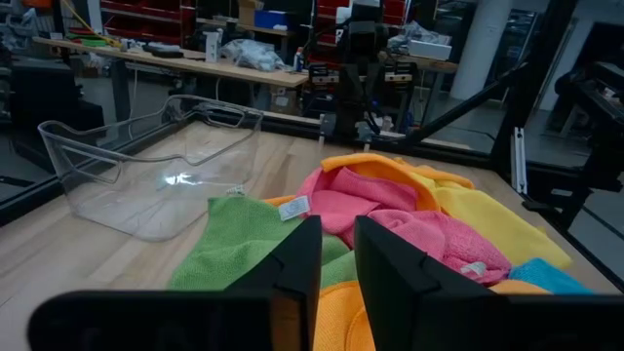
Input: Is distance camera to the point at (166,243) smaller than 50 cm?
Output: yes
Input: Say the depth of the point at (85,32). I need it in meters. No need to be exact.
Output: 2.21 m
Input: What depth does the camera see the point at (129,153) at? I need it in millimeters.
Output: 536 mm
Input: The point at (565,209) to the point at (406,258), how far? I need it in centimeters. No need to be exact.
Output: 89 cm
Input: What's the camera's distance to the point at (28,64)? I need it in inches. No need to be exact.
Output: 73 in
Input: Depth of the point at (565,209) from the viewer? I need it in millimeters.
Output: 745 mm
